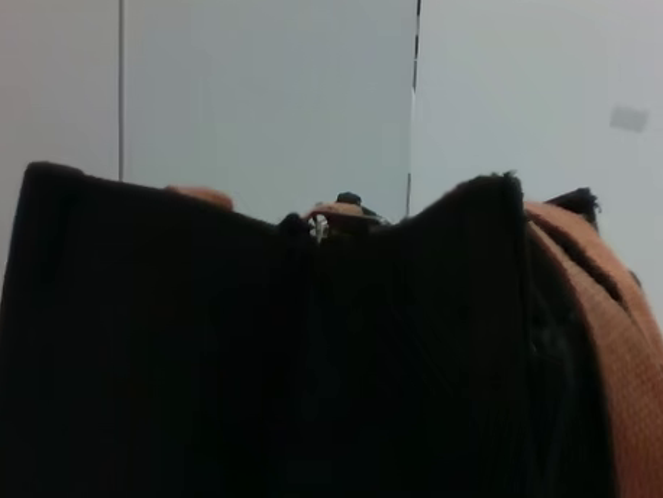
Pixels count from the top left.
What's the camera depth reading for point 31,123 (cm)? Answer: roughly 49.4 cm
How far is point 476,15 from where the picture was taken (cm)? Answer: roughly 84.6 cm
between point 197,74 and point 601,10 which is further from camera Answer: point 601,10
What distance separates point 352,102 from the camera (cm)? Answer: roughly 78.8 cm
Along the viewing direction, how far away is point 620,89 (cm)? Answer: roughly 79.7 cm
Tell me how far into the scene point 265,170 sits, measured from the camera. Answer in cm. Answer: roughly 68.5 cm
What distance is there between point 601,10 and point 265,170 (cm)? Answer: roughly 34.1 cm
